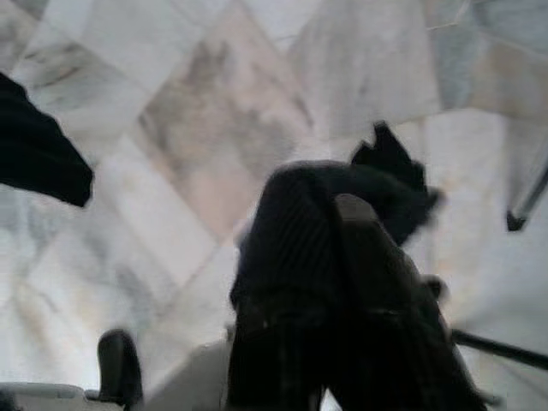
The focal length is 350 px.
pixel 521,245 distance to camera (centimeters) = 59.6
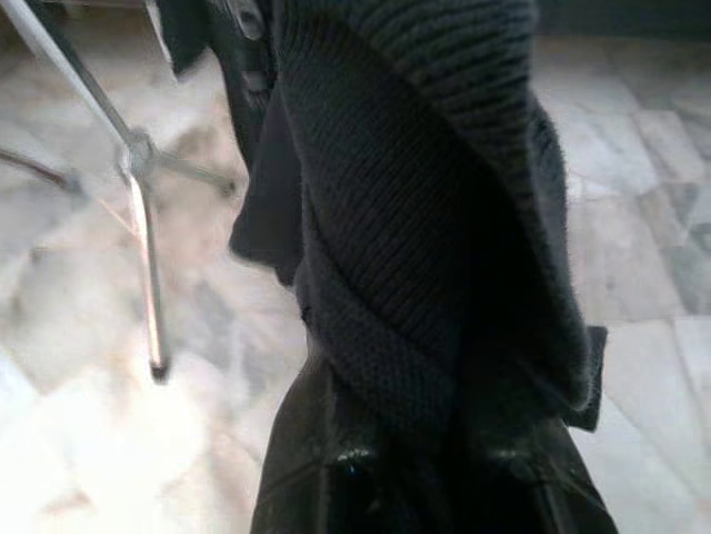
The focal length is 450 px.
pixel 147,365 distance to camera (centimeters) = 79.1
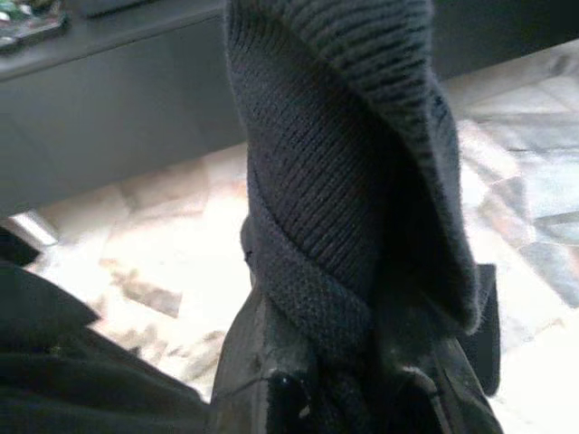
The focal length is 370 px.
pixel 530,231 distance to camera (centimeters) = 89.8
